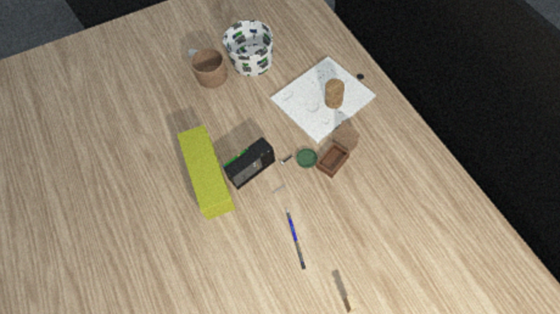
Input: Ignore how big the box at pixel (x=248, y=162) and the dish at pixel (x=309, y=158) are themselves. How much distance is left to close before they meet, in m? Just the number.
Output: 0.048
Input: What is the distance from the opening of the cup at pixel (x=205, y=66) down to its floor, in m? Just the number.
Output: 0.060
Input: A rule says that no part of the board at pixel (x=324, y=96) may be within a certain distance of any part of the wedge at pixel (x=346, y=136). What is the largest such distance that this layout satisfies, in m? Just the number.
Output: 0.015
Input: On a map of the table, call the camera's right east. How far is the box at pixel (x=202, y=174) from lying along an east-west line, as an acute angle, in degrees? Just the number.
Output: 69
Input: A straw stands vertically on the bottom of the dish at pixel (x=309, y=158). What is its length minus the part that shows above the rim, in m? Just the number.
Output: 0.007
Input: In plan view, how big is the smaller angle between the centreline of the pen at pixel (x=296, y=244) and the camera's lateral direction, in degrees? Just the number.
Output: 75
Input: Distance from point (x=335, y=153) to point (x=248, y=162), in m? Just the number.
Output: 0.209
